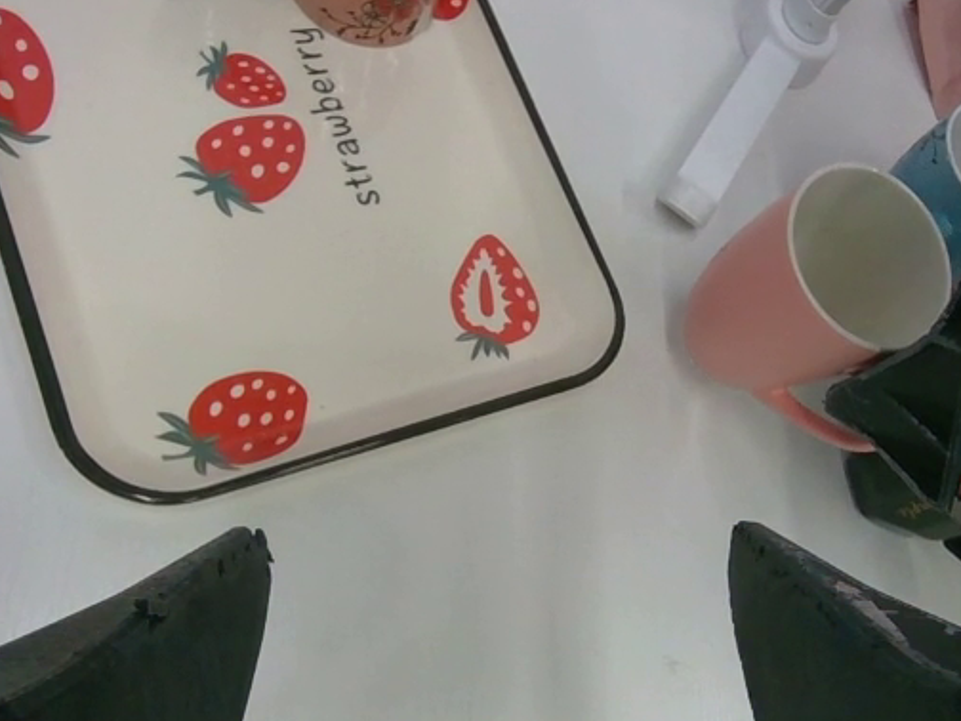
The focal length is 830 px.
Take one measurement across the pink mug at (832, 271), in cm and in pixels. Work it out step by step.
Real size ~ 11.3 cm
Endpoints: (766, 402), (883, 173)
Size in the image = sqrt((883 - 766)**2 + (402 - 173)**2) = 257 px
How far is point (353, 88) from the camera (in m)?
0.424
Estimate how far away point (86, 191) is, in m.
0.364
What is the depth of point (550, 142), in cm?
43.7
